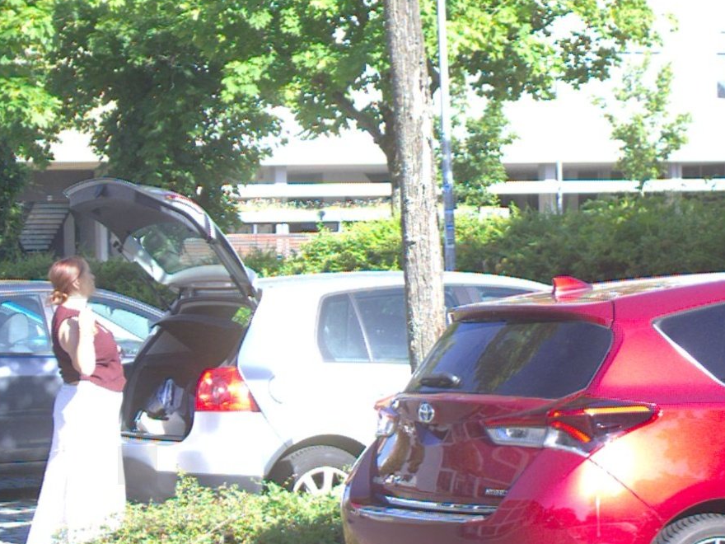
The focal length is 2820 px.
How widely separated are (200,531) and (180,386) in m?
3.04

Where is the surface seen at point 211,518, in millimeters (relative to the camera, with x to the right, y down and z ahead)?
(-673, 1088, 12534)

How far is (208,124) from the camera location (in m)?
39.9

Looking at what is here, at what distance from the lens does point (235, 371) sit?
14.3 metres

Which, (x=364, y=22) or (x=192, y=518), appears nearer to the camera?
(x=192, y=518)

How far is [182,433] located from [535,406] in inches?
201

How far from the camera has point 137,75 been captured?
41.3m

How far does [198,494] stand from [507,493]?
4.63m

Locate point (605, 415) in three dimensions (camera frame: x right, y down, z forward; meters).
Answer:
(0.85, 0.50, 9.89)

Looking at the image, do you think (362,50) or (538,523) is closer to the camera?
(538,523)

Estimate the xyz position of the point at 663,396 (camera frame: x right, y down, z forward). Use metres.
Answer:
(1.05, 0.43, 9.95)

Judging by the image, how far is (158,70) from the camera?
40507 mm

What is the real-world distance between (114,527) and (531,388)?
284 centimetres

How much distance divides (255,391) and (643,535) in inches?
193

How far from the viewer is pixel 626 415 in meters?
9.88

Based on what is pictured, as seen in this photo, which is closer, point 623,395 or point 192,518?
point 623,395

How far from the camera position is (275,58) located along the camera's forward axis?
1369 inches

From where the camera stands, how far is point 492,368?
10484mm

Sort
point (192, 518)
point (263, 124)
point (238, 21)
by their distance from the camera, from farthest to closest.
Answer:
point (263, 124) > point (238, 21) > point (192, 518)

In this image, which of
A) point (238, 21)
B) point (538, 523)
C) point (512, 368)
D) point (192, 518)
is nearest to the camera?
point (538, 523)

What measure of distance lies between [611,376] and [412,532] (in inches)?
38.0

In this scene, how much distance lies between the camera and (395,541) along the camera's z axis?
10.5m

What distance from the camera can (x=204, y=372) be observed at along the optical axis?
15355 millimetres
